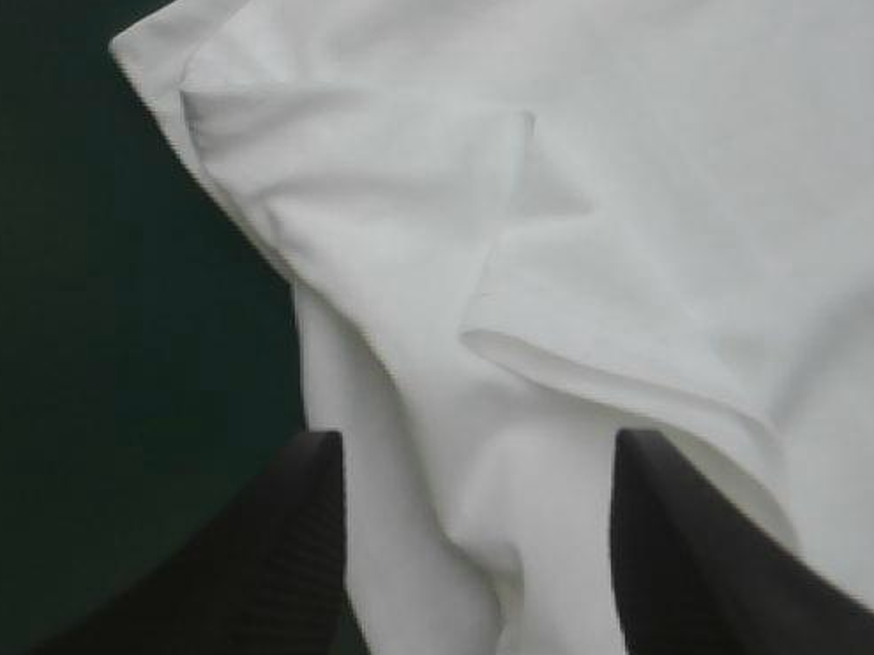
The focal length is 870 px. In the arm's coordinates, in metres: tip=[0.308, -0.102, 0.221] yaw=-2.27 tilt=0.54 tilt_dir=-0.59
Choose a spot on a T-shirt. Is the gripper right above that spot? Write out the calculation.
T-shirt: at (590, 159)
Spot straight below the gripper: (515, 450)
Offset right in the image ≈ 0.027 m
Offset up in the image ≈ 0.088 m
Image right, in the arm's axes = (cos(yaw), sin(yaw)) = (cos(-2.27), sin(-2.27)) = (-0.644, -0.765)
Image up, in the arm's axes = (-sin(yaw), cos(yaw)) = (0.765, -0.644)
Move = offset right * image right + offset up * image up = 0.027 * (-0.644, -0.765) + 0.088 * (0.765, -0.644) = (0.050, -0.077) m
Target = tip + move = (0.308, -0.102) + (0.050, -0.077) = (0.358, -0.179) m
Length of the move = sqrt(0.050^2 + (-0.077)^2) = 0.092 m
Lined up (within 0.02 m)? 0.092 >= 0.02, so no
